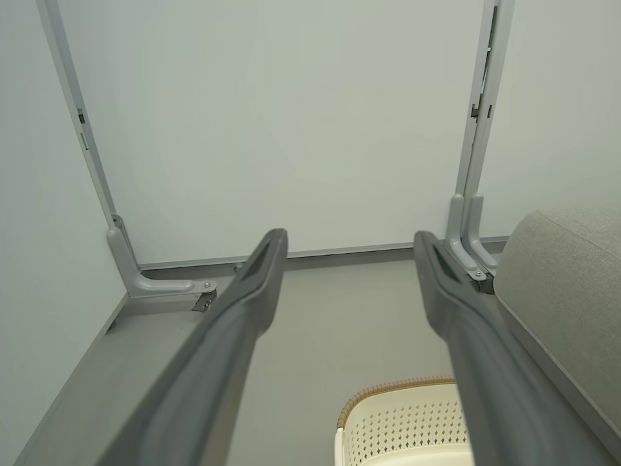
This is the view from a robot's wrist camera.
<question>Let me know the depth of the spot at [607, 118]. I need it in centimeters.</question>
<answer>About 83.7 centimeters.</answer>
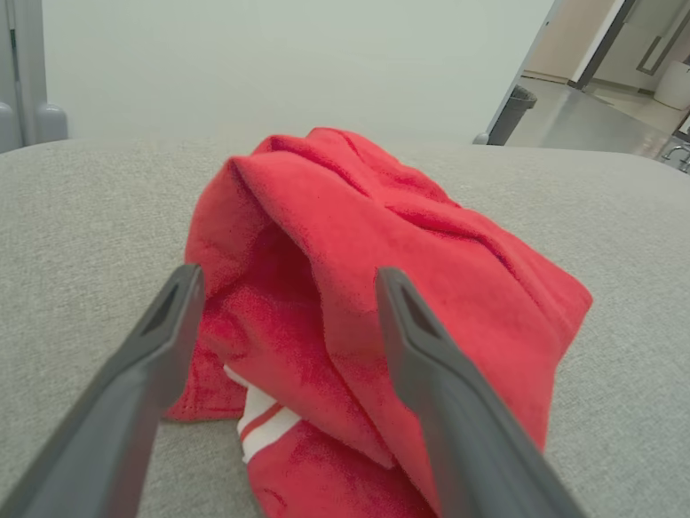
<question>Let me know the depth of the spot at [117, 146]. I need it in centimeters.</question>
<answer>About 31.8 centimeters.</answer>
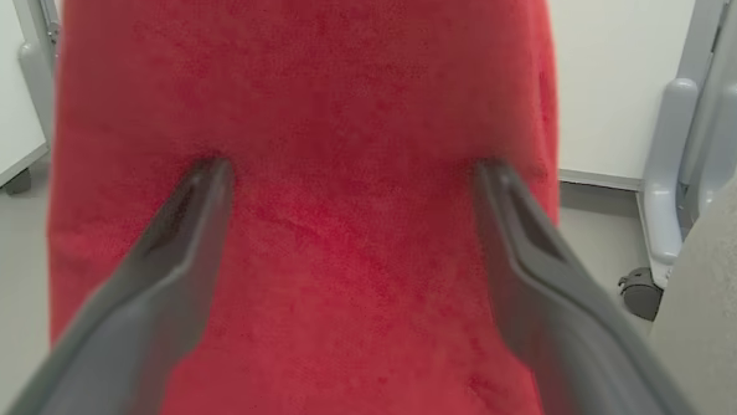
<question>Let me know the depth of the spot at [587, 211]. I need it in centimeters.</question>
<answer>About 93.6 centimeters.</answer>
